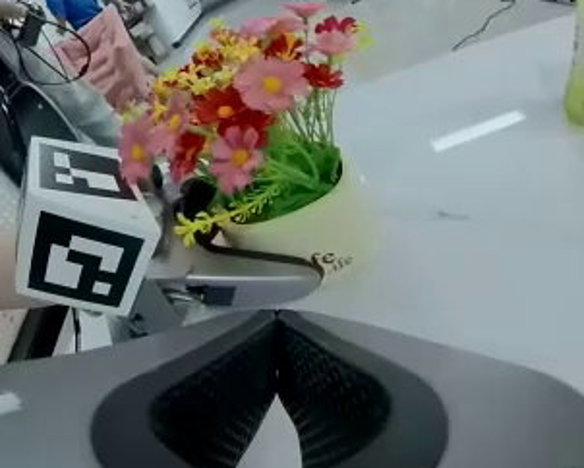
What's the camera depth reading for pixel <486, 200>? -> 251 mm.
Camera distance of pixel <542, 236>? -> 213 mm.
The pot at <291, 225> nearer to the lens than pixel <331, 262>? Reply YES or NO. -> YES.
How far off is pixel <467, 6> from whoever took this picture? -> 1253 mm.
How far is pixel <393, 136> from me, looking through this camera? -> 338 mm.
